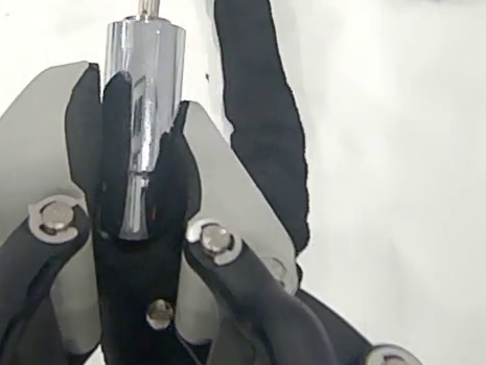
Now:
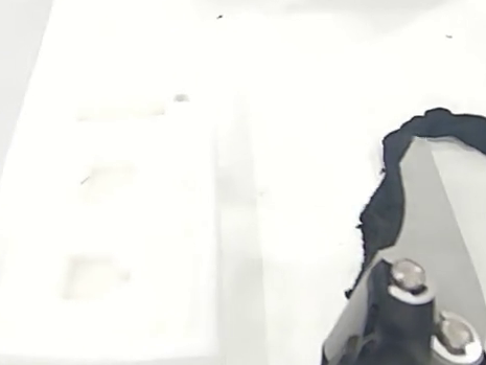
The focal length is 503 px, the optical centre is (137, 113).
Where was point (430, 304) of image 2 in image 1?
on the gripper
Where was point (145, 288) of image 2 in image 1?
out of view
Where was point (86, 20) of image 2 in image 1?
out of view
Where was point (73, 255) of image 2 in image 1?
out of view
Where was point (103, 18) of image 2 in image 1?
out of view
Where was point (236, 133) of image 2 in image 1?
out of view
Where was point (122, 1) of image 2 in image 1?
out of view
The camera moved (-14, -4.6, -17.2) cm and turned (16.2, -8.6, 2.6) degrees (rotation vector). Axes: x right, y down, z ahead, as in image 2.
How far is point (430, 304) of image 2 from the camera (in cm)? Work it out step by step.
Match in image 1: it moves with the camera, so can't triangulate
Estimated depth: about 8.0 cm
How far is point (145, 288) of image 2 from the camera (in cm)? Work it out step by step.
Match in image 1: out of view, so can't triangulate
Estimated depth: about 38.0 cm
